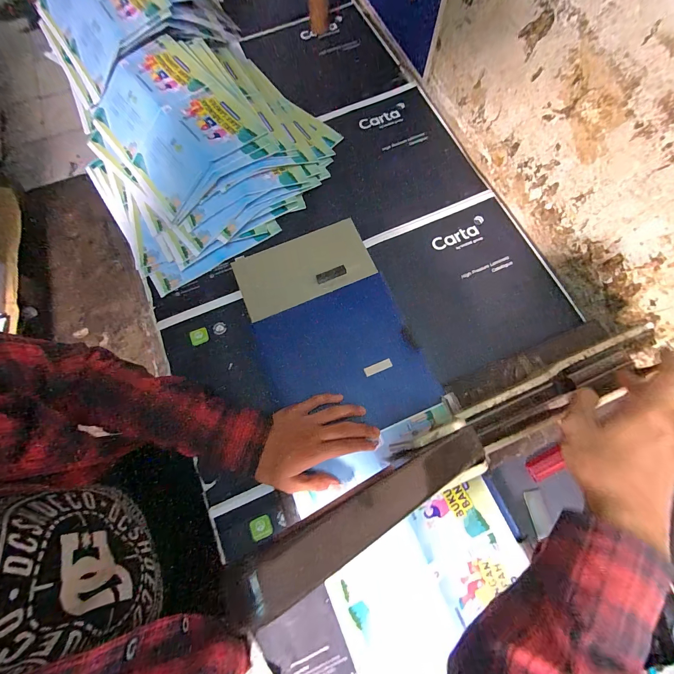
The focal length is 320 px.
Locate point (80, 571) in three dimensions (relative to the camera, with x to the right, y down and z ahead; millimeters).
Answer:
(-217, 198, 267)

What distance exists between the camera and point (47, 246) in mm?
1486

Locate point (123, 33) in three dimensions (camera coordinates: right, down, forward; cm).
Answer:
(-38.3, -54.6, 56.7)

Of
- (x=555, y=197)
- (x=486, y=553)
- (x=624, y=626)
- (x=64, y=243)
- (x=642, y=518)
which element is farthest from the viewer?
(x=64, y=243)

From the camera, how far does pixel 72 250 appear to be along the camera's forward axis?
1.495 metres

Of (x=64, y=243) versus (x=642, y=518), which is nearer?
(x=642, y=518)

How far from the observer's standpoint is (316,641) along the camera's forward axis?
0.367 meters

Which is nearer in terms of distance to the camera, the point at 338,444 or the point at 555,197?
the point at 338,444

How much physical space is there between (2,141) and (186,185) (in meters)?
1.994

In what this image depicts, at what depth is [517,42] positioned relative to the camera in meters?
0.435

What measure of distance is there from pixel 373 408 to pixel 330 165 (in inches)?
17.07

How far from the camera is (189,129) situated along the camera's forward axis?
512 millimetres

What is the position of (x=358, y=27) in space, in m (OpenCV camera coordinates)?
(0.047, -0.668, 0.680)

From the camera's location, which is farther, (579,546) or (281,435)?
(281,435)

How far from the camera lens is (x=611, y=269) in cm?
43.0

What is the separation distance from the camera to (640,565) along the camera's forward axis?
18.7cm

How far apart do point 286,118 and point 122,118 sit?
0.966 ft

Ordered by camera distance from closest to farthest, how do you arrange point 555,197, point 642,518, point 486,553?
point 642,518 < point 486,553 < point 555,197

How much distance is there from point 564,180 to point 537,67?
0.492 ft

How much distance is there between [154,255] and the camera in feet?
1.705

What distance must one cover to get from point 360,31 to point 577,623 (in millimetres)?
975

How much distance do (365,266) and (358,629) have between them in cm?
45.0

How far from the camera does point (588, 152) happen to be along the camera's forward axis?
1.320 feet
